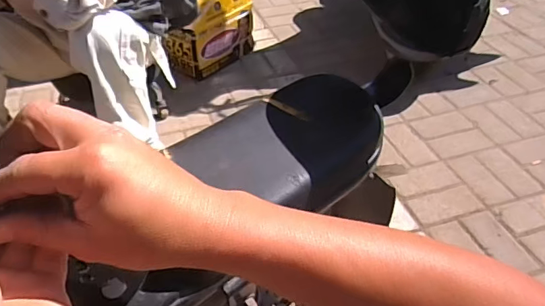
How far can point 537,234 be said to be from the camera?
3.602 ft

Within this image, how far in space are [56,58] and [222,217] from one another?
110.4 centimetres

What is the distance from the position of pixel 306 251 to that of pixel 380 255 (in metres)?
0.048

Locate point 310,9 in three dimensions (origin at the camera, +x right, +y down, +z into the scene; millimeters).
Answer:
(170, -641, 2019)

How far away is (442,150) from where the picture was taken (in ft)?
4.336

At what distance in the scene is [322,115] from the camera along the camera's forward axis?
0.541 m

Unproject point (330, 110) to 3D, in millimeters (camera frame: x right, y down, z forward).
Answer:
(70, -51, 546)

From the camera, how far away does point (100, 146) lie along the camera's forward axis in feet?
0.752

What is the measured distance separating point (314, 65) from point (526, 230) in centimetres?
88.6

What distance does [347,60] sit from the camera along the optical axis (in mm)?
1611

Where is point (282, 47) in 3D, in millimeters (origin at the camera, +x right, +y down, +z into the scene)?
(39, -418, 1795)

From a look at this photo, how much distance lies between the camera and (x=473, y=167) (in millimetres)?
1276

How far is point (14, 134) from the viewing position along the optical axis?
24.8cm

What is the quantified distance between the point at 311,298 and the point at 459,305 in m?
0.088

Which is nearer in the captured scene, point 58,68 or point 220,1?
point 58,68

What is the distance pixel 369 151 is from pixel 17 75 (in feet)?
3.255

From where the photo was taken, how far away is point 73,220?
0.241 meters

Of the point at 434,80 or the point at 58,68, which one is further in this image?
the point at 434,80

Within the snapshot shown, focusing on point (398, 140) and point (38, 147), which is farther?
point (398, 140)

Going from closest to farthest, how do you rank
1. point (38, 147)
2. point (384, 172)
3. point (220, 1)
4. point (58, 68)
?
point (38, 147), point (384, 172), point (58, 68), point (220, 1)

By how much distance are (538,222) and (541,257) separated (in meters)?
0.086

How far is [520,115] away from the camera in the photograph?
4.594ft

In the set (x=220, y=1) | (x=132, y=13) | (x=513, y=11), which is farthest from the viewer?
(x=513, y=11)
